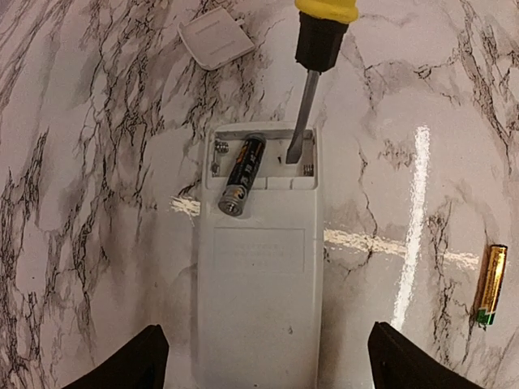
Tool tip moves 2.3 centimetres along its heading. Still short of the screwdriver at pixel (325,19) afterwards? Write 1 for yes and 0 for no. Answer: 0
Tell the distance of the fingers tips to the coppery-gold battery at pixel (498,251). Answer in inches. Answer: 4.9 inches.
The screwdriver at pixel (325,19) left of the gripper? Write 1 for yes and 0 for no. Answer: 0
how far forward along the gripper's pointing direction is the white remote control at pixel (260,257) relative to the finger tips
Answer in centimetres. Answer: 2.7 centimetres.
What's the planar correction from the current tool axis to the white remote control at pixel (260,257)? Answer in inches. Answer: Left 0.1 inches, then up 0.8 inches.
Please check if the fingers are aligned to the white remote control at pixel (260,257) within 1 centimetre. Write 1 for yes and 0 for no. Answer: 0
